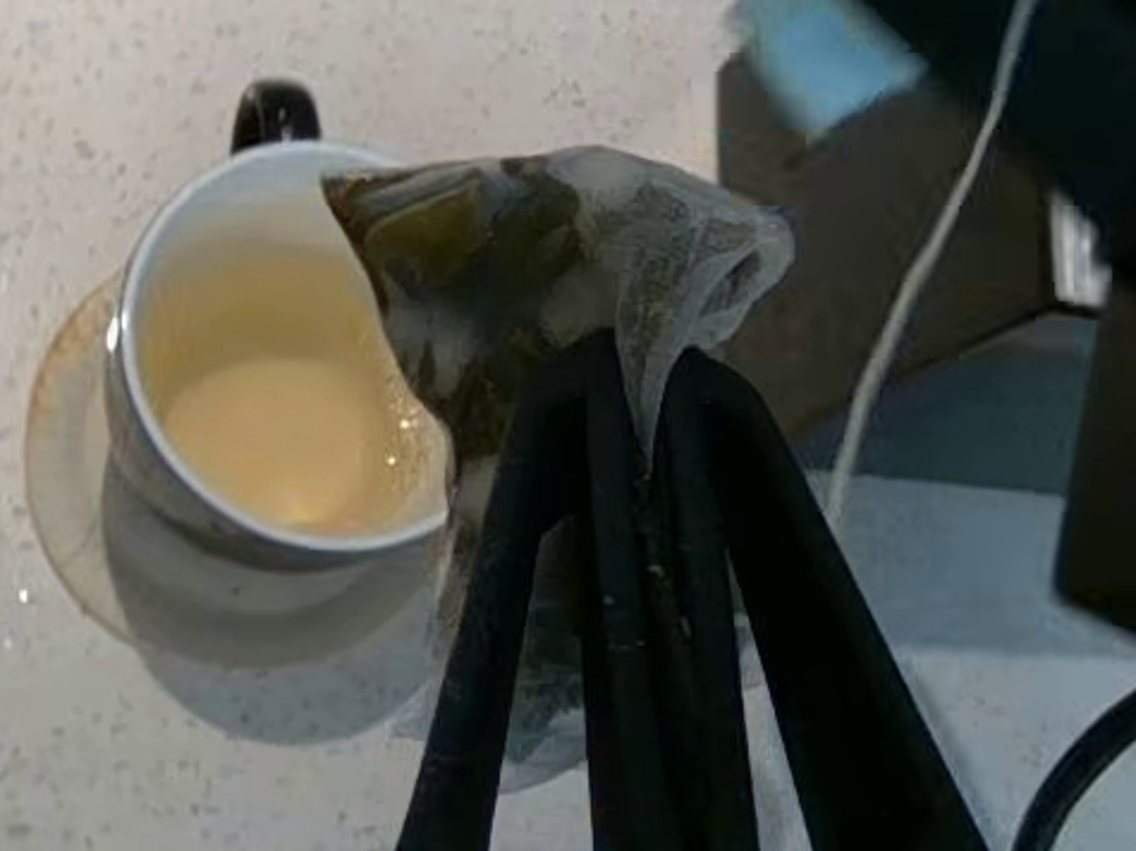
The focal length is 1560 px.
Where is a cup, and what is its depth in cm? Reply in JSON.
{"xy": [271, 433], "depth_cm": 39.6}
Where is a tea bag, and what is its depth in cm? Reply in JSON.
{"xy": [527, 247], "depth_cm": 14.7}
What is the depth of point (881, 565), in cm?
47.9
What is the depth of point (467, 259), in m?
0.151
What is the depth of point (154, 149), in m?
0.426
